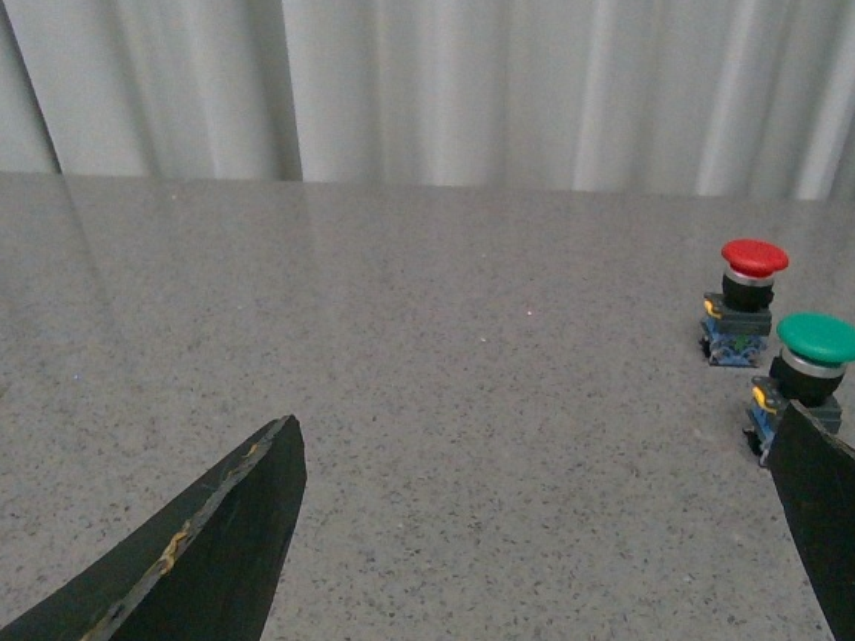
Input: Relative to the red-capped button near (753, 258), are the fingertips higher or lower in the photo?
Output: The fingertips are lower in the photo.
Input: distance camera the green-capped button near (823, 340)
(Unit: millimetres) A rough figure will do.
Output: The green-capped button near (823, 340) sits about 273 mm away.
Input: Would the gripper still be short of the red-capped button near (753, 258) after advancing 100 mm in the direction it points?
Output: Yes.
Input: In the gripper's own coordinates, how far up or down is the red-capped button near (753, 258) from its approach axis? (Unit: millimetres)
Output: In gripper coordinates, the vertical correction needed to align with the red-capped button near (753, 258) is 81 mm down.
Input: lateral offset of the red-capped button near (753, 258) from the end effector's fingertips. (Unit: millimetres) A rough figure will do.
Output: Roughly 156 mm right.
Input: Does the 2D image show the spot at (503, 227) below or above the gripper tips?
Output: The spot at (503, 227) appears above the gripper tips in the 2D image.
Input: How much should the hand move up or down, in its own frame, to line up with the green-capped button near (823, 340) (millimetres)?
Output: The TCP, moving up or down in the tool frame to center on the green-capped button near (823, 340), needs to go 81 mm down.
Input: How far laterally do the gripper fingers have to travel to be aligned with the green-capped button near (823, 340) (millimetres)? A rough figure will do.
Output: Roughly 153 mm right.
